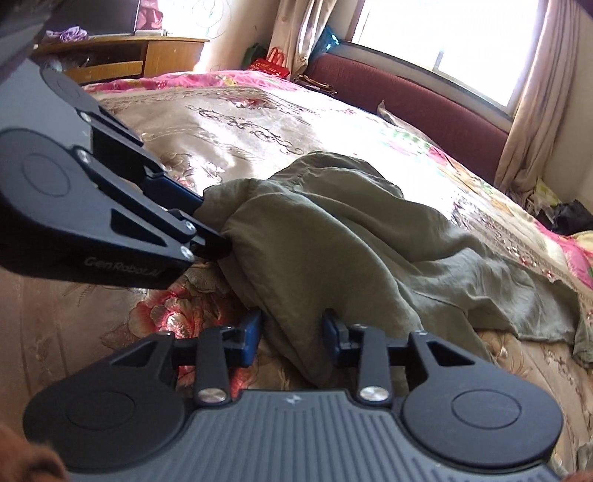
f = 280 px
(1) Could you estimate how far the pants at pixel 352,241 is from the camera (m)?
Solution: approx. 0.141 m
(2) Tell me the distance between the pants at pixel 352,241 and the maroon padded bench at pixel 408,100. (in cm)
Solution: approx. 195.8 cm
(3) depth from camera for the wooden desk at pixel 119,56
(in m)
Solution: approx. 0.829 m
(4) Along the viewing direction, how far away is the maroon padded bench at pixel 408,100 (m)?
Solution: approx. 1.609 m
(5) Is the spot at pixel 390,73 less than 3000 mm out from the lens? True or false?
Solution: true
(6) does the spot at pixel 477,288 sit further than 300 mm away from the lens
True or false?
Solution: false
